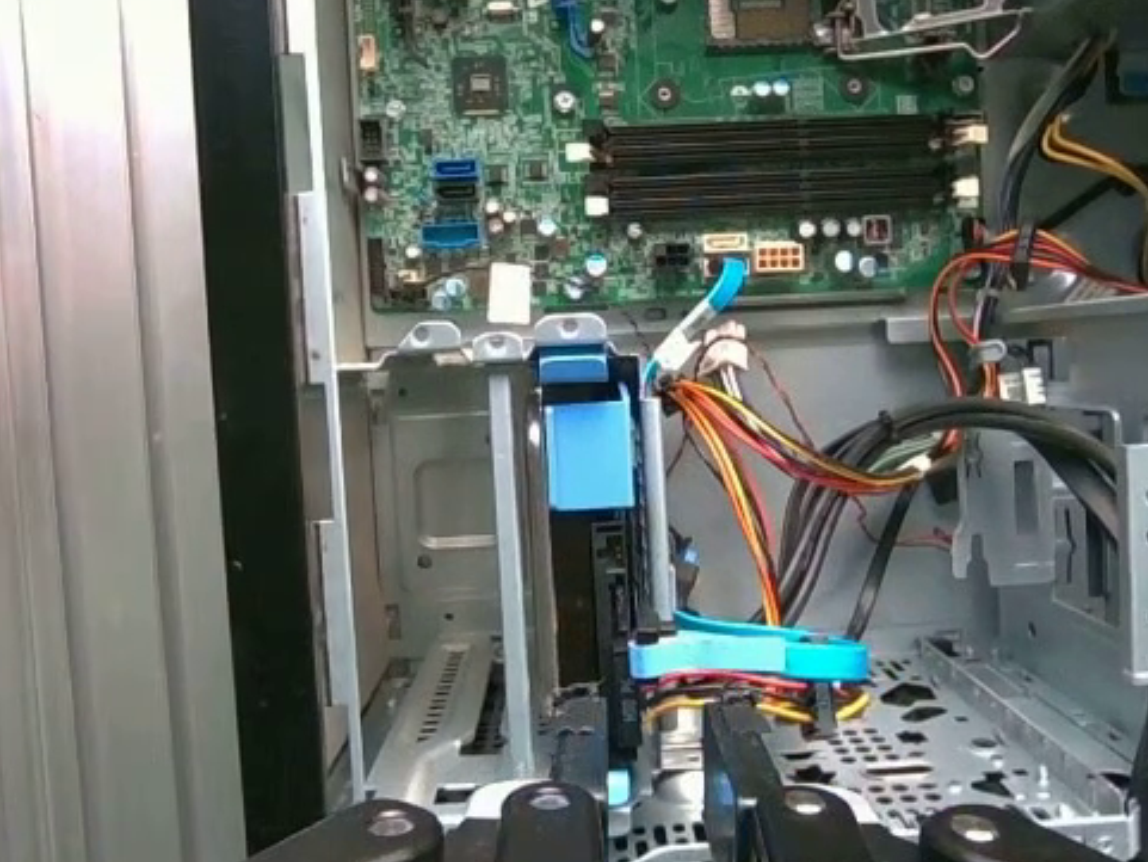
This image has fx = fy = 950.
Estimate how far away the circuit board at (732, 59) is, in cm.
37.3
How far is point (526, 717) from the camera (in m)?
0.237
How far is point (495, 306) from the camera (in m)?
0.316
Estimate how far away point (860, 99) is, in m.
0.373
